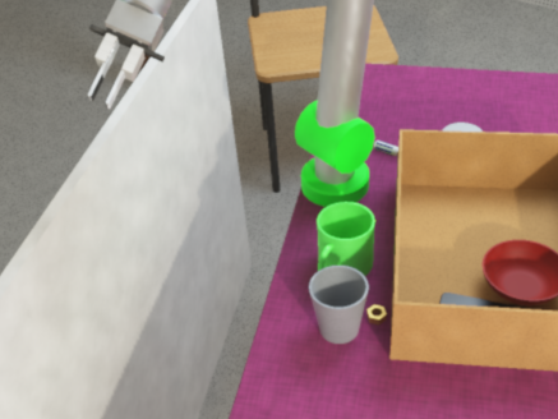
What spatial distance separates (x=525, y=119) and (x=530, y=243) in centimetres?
41.3

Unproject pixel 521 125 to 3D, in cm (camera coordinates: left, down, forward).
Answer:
(-48.4, -16.7, 140.9)

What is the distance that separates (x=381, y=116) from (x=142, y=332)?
2.138 feet

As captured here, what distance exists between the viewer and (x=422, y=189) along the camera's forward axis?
1.277 m

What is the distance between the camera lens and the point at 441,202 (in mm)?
1247

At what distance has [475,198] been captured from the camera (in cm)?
124.8

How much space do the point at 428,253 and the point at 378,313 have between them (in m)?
0.154

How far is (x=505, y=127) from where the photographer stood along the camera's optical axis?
140.9 centimetres

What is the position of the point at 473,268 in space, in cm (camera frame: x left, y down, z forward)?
(-31.1, 9.5, 112.0)

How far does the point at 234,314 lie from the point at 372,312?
101.8 cm

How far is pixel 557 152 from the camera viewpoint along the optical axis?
1199mm

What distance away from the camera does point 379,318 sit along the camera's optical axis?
3.420ft

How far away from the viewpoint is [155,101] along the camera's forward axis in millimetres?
1335

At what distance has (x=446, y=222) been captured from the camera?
1.206 metres

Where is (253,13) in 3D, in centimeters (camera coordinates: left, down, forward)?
(8.6, -66.1, 241.6)

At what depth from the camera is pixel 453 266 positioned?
112.7cm
